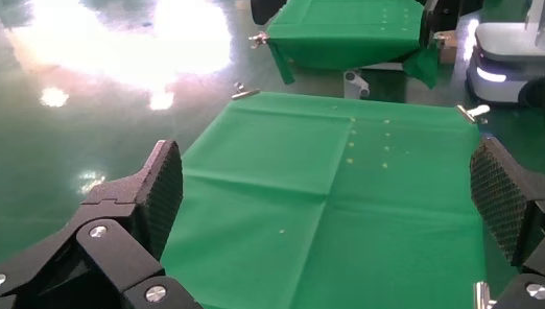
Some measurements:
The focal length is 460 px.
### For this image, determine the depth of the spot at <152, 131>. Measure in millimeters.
Estimated at 2103 millimeters.

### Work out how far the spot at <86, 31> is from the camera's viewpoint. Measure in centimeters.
Around 307.2 centimeters.

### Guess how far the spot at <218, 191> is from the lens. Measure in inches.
Looks like 32.8 inches.

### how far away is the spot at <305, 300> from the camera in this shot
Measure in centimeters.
Roughly 64.6 centimeters.

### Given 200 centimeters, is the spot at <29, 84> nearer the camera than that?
No

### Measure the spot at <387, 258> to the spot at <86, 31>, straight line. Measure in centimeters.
It's about 294.5 centimeters.

